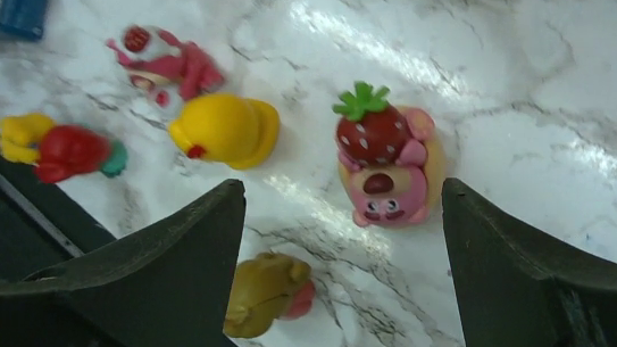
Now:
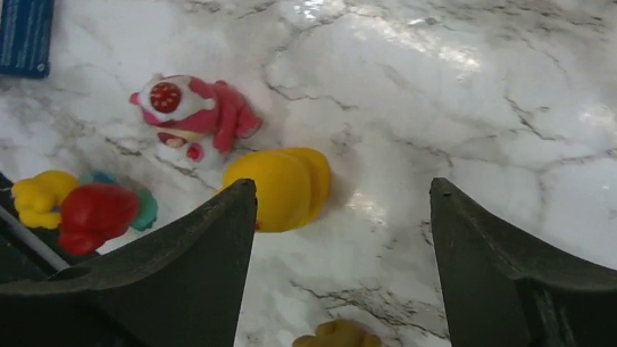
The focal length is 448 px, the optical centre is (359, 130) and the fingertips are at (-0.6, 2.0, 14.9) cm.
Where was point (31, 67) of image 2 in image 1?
[27, 29]
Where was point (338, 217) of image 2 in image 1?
[282, 162]
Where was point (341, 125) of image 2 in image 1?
[292, 82]
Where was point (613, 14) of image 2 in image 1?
out of view
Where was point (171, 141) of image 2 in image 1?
[139, 82]
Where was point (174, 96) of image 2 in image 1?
[143, 37]
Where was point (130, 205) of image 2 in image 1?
[101, 148]
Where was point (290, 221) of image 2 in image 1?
[233, 154]
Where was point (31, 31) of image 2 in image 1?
out of view
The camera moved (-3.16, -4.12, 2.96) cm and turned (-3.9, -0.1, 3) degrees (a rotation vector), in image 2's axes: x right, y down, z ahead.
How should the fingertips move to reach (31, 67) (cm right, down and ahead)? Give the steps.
Same point in image 1: (27, 29)
Lens distortion: small
Without the rotation = (27, 29) rotated by (3.9, 0.1, -3) degrees = (17, 15)
Shift in y = 15 − 67 = -52 px
Pixels from centre = 15 − 130 = -115 px
Depth = (focal length × move down − pixels from centre × move ahead) / shift = (448 × (-4.12) − (-115) × 2.96) / (-52) = (-1845.76 − (-340.4)) / (-52) = -1505.36 / (-52) = 28.9 cm
Right of the camera ≈ -21.5 cm
Down from the camera ≈ -4.2 cm
Offset = (right, down, depth) − fingertips = (-21.5, -4.2, 28.9) − (-0.6, 2.0, 14.9) = (-20.9, -6.2, 14.0) cm
Between the fingers? no
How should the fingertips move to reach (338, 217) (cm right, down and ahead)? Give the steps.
Same point in image 1: (282, 162)
Lens distortion: small
Without the rotation = (282, 162) rotated by (3.9, 0.1, -3) degrees = (284, 135)
Shift in y = 135 − 217 = -82 px
Pixels from centre = 135 − 130 = 5 px
Depth = (focal length × move down − pixels from centre × move ahead) / shift = (448 × (-4.12) − 5 × 2.96) / (-82) = (-1845.76 − 14.8) / (-82) = -1860.56 / (-82) = 22.7 cm
Right of the camera = (x − centre x) × depth / focal length = (338 − 359) × 22.7 / 448 = -1.1 cm
Down from the camera = (y − centre y) × depth / focal length = (217 − 130) × 22.7 / 448 = 4.4 cm
Offset = (right, down, depth) − fingertips = (-1.1, 4.4, 22.7) − (-0.6, 2.0, 14.9) = (-0.5, 2.4, 7.8) cm
Between the fingers? no
